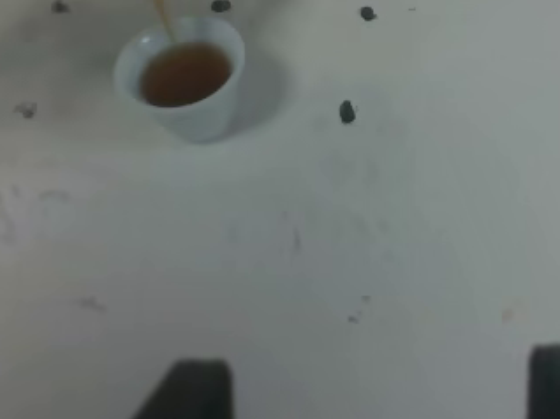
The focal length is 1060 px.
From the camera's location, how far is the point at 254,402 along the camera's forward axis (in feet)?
1.336

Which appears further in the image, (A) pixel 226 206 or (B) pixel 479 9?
(B) pixel 479 9

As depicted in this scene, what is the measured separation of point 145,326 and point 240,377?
0.048 metres

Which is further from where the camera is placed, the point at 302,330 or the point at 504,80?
the point at 504,80

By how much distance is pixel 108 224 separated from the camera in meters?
0.473

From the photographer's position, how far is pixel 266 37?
1.725 feet

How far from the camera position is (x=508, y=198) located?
441 millimetres

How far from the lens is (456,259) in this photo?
42.8cm

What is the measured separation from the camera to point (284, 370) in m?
0.413

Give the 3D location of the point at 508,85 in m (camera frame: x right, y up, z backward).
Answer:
(0.104, 0.057, -0.479)

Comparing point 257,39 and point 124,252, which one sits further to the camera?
point 257,39

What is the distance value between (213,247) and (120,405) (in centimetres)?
7.7

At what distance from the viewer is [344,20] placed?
0.523 m

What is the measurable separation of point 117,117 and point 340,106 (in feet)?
0.357

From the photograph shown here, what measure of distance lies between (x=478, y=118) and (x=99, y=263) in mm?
178

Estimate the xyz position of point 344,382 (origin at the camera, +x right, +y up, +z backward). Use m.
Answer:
(0.024, -0.065, -0.405)

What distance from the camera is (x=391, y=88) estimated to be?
19.30 inches

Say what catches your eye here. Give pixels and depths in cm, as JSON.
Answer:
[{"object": "white worktop", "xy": [509, 198], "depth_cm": 44.1}]
